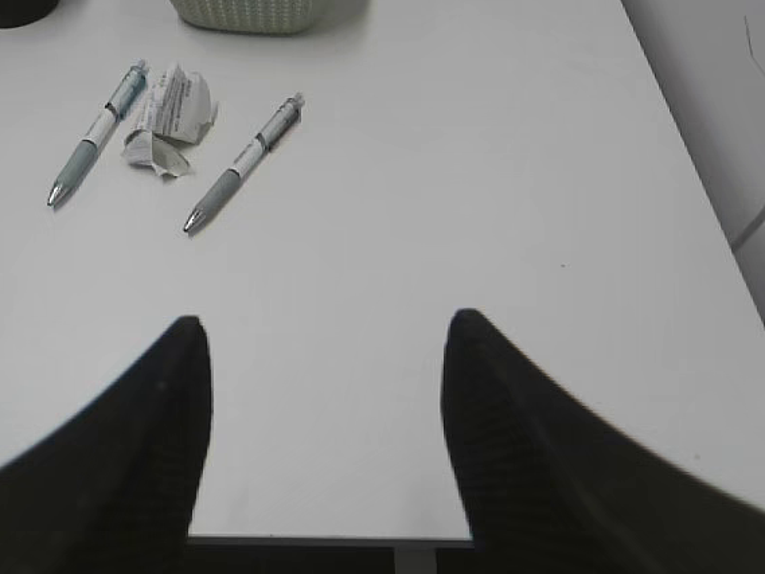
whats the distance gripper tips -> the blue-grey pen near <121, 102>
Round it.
41 cm
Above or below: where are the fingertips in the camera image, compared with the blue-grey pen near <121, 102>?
below
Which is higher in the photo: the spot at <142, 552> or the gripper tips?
the gripper tips
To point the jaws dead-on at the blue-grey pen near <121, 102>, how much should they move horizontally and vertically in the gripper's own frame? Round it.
14 cm left / 4 cm down
